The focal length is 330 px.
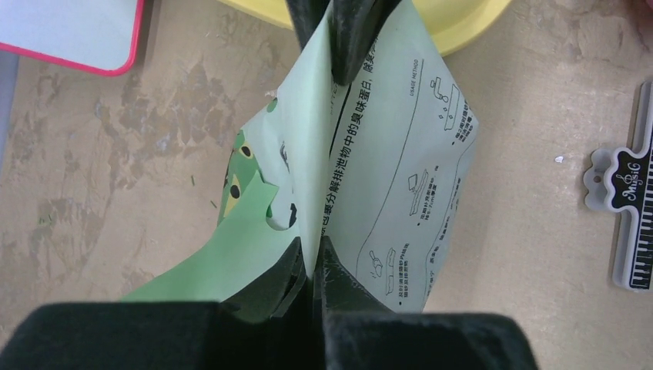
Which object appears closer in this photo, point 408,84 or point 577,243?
point 408,84

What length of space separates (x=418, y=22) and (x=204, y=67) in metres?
0.25

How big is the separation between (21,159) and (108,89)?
0.15 m

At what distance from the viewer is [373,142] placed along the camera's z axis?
0.15 m

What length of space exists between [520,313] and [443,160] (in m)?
0.16

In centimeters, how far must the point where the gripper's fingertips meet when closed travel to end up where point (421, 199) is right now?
6.2

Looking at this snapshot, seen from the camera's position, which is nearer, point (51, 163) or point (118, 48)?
point (118, 48)

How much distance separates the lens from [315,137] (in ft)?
0.35

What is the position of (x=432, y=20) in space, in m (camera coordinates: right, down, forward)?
(0.058, -0.096, 0.188)

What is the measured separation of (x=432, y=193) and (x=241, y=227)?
0.331 ft

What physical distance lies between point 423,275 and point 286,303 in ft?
0.41

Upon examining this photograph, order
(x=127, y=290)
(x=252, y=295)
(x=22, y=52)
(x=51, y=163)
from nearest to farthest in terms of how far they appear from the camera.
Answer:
(x=252, y=295)
(x=22, y=52)
(x=127, y=290)
(x=51, y=163)

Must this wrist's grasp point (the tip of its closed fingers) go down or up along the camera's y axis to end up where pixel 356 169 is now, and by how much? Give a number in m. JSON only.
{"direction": "up", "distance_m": 0.033}

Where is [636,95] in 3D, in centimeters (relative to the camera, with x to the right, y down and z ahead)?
(22.1, -6.7, 23.7)

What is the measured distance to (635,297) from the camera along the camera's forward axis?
0.768ft

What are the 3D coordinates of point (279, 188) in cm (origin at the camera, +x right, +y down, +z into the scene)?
(-2.7, 0.0, 17.2)

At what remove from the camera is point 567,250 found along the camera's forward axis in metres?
0.25

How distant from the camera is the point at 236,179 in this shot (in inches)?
7.77

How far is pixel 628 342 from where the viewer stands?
0.23 m

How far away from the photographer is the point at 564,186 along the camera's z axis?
248 millimetres

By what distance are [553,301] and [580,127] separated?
133 millimetres

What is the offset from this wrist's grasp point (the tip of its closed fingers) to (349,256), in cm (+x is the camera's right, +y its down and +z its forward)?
(1.6, 0.7, 0.6)

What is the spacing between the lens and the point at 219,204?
12.89 inches

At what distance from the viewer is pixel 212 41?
33.4cm

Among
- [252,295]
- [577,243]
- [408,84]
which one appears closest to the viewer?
[252,295]

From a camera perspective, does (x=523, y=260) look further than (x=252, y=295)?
Yes

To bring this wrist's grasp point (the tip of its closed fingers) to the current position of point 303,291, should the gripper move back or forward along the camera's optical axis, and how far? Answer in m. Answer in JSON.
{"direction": "back", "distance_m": 0.062}
